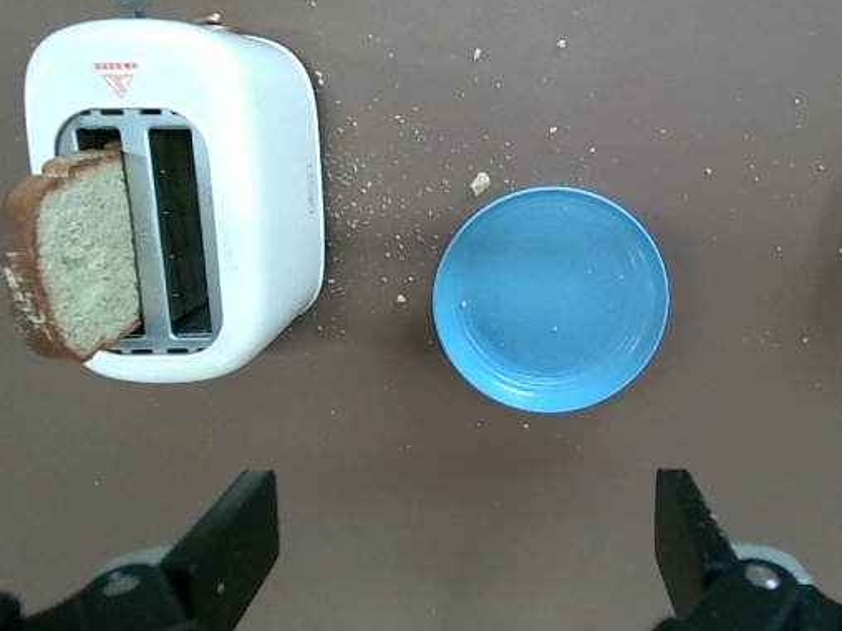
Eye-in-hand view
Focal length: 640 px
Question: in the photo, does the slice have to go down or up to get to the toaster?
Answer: up

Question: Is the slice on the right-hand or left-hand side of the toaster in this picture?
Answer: left

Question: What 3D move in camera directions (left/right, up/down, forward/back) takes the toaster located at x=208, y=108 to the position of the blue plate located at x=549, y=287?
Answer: 20.6 cm to the right; 11.6 cm down; 19.0 cm forward

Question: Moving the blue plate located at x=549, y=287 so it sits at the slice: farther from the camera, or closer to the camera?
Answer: closer

